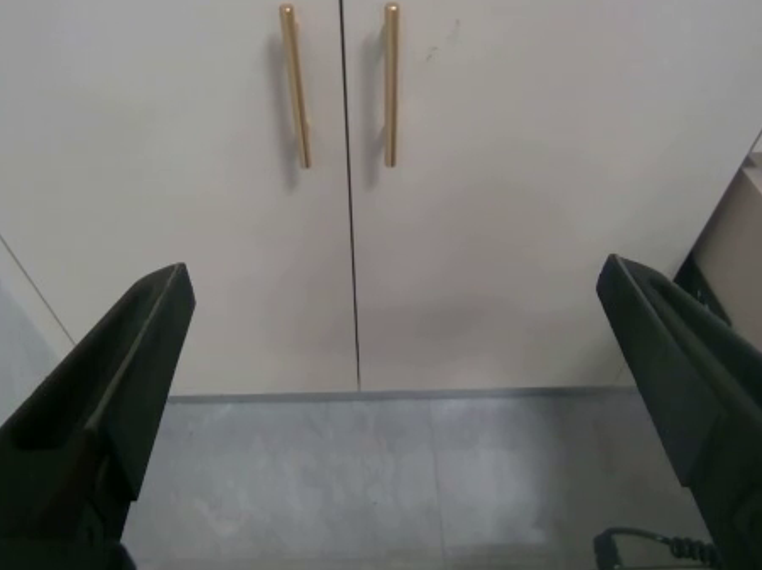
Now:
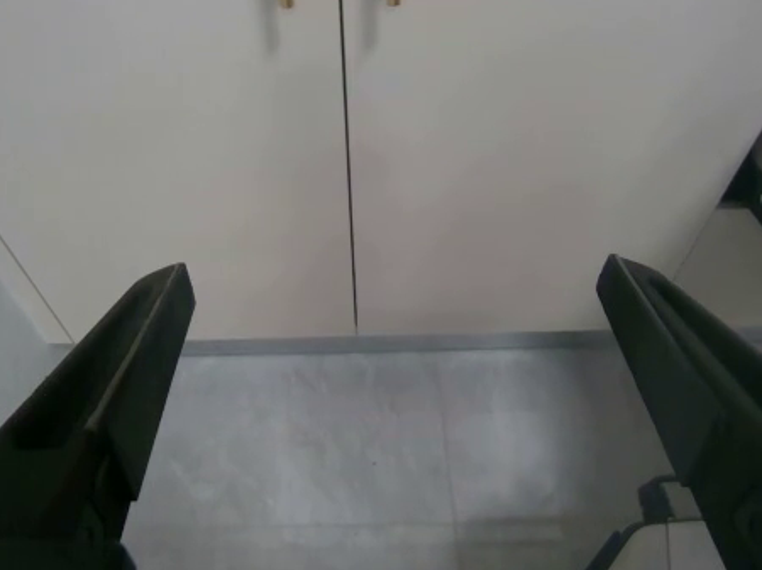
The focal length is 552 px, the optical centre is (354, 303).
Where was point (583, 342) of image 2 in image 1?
[564, 393]
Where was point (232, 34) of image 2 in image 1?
[262, 180]
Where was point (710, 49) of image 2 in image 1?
[650, 190]
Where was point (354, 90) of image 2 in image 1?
[360, 218]
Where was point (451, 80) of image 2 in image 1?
[439, 211]
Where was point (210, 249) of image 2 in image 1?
[236, 328]
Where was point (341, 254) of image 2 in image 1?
[347, 332]
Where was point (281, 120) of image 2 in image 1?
[300, 238]
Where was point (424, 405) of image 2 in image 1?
[418, 449]
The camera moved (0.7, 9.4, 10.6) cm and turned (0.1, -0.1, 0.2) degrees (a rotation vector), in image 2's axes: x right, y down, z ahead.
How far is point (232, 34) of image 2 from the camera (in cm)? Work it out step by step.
In image 1: (262, 180)
Lens distortion: small
Without the rotation = (262, 180) rotated by (-0.1, 0.1, -0.2) degrees = (263, 181)
Shift in y = 181 − 34 = 147 px
Pixels from centre = 181 − 303 = -122 px
Depth = (focal length × move down − pixels from centre × move ahead) / shift = (552 × 9.4 − (-122) × 10.6) / 147 = (5188.8 − (-1293.2)) / 147 = 6482 / 147 = 44.1 cm
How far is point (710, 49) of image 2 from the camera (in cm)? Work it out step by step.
In image 1: (650, 190)
Lens distortion: small
Without the rotation = (650, 190) rotated by (-0.1, 0.1, -0.2) degrees = (651, 190)
Shift in y = 190 − 49 = 141 px
Pixels from centre = 190 − 303 = -113 px
Depth = (focal length × move down − pixels from centre × move ahead) / shift = (552 × 9.4 − (-113) × 10.6) / 141 = (5188.8 − (-1197.8)) / 141 = 6386.6 / 141 = 45.3 cm
